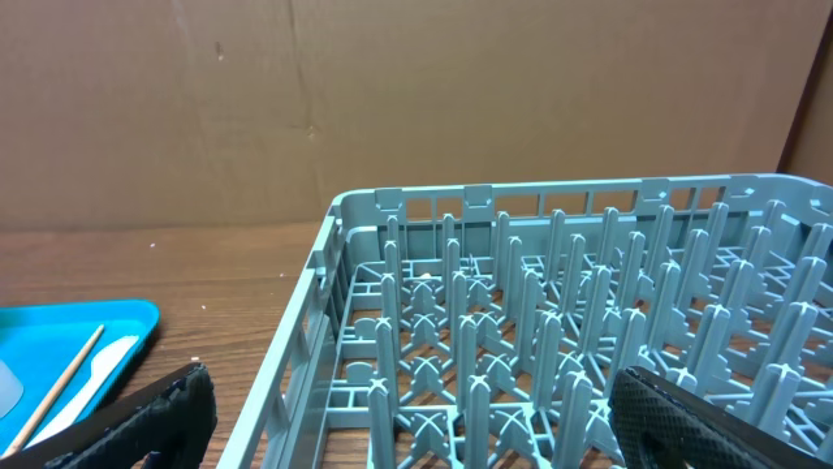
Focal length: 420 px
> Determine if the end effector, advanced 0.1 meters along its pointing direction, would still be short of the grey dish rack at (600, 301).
Yes
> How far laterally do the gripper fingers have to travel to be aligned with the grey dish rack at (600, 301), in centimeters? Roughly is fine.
Right: 14 centimeters
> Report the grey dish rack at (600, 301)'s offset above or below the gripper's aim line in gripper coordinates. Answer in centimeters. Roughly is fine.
Down: 11 centimeters
